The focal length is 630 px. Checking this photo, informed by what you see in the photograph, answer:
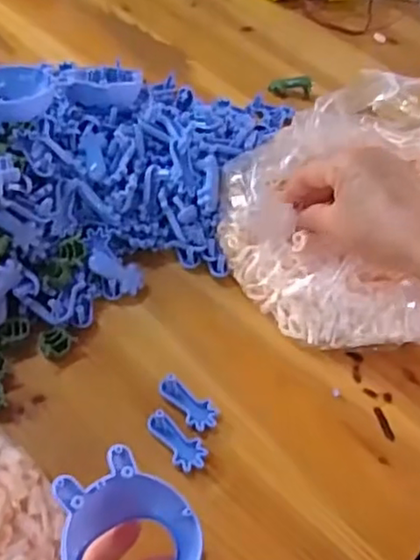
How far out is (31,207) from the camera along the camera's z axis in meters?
0.404

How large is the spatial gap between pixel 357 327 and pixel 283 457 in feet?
0.309

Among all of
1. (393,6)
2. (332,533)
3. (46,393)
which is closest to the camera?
(332,533)

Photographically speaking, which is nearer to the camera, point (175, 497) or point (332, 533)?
point (175, 497)

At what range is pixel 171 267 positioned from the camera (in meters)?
0.445

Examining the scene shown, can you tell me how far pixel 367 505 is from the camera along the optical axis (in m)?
0.353

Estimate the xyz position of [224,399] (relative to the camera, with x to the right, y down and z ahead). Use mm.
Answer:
(9, 73, 386)

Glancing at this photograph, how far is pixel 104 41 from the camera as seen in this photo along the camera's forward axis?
62.2 cm

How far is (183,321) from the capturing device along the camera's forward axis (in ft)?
1.366

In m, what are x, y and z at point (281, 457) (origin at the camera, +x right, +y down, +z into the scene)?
(0.041, 0.103, 0.366)

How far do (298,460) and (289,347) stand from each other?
0.251ft

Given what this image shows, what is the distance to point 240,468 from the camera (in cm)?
35.9

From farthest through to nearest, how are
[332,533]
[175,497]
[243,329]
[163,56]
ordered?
[163,56] > [243,329] > [332,533] > [175,497]

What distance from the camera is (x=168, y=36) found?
2.065ft

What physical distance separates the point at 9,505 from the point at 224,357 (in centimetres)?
15.8

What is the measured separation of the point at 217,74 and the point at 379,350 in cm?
31.5

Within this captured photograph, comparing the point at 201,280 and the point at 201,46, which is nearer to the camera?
the point at 201,280

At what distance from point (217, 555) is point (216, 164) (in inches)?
9.87

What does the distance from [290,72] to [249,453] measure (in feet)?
1.242

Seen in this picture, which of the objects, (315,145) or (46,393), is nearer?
(46,393)

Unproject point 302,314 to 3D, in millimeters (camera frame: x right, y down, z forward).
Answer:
(59, 22, 410)

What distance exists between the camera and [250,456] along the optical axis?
0.364 m

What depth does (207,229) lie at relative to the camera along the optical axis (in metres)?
0.439
